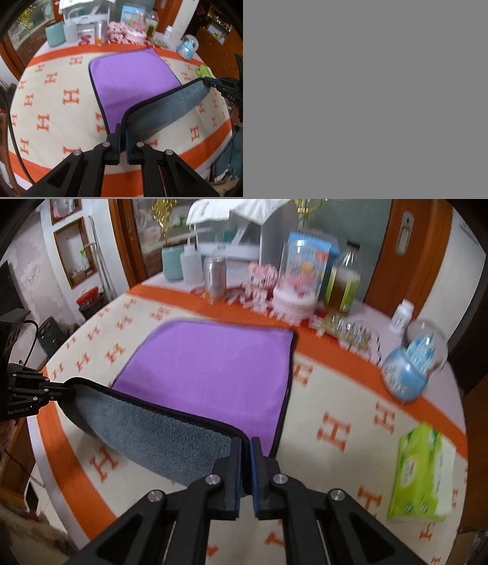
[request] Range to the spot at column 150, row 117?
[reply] Approximately 13.9cm.
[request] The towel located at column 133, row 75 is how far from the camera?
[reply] The depth is 27.1cm.
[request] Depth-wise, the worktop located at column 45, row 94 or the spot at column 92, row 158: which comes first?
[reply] The spot at column 92, row 158, I think.
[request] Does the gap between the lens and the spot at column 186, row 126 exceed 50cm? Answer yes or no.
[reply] no
